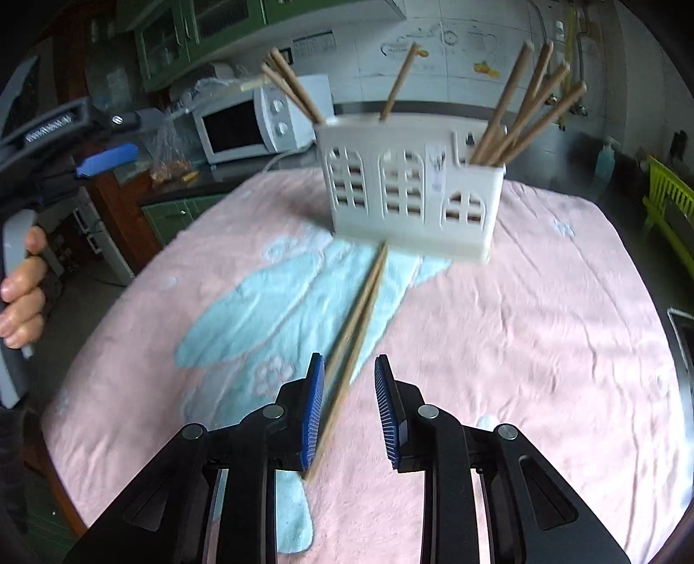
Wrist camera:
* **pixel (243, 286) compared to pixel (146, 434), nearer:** pixel (146, 434)
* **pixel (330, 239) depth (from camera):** 0.331 metres
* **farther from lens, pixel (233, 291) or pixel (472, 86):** pixel (472, 86)
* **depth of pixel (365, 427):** 0.169 metres
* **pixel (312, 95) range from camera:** 0.696 metres
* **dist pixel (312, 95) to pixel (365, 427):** 0.926 metres
